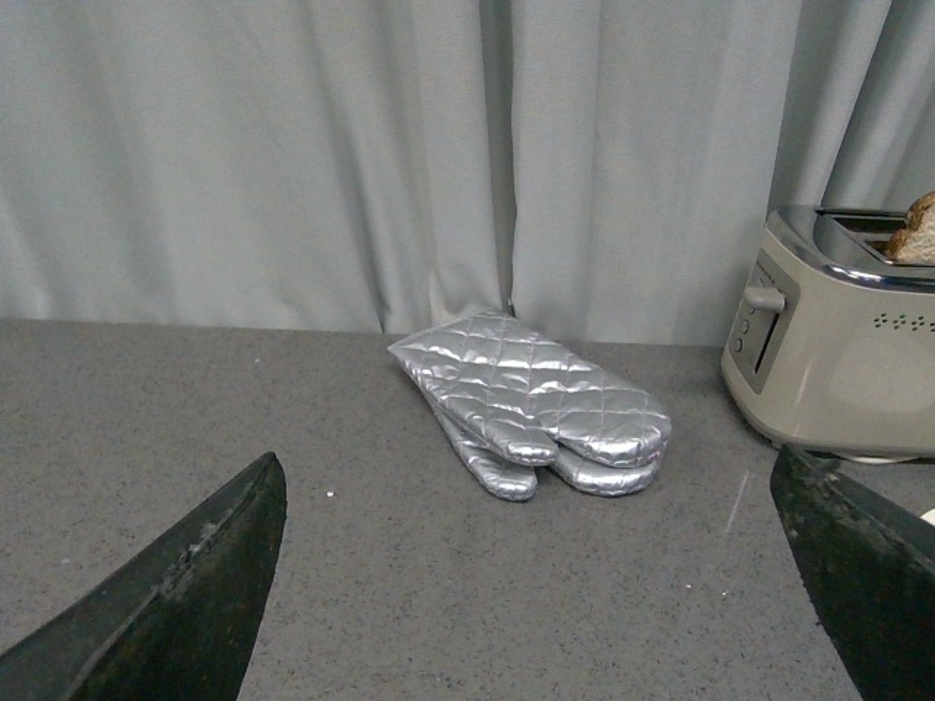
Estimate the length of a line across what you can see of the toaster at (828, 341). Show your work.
Real size ≈ 22.4 cm
Opposite edges: (828, 209), (828, 450)
Size in pixels = 450 − 209 = 241 px
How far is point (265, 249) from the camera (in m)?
0.650
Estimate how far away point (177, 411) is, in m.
0.563
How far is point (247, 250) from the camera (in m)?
0.653
